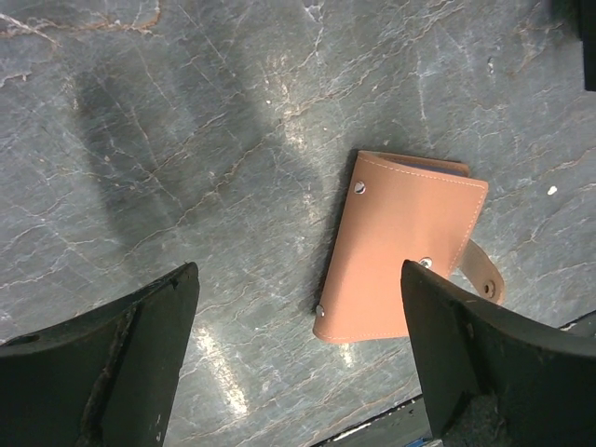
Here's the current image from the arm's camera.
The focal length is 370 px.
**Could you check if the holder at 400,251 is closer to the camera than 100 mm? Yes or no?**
No

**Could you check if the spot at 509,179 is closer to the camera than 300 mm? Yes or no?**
Yes

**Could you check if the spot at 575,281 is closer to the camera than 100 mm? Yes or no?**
No

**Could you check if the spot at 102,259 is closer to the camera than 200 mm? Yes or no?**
Yes

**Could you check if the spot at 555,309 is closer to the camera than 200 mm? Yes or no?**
No

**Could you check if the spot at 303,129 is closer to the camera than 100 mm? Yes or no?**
No

